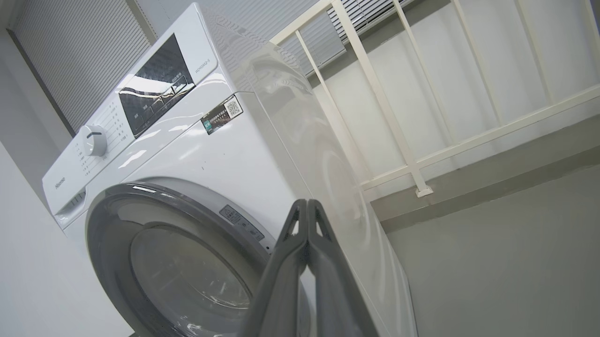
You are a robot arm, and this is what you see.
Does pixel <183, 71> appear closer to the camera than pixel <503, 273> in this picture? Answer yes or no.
yes

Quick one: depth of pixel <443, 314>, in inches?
around 23.6 inches

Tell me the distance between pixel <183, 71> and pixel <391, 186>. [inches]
around 42.0 inches

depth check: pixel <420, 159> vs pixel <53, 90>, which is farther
pixel <53, 90>

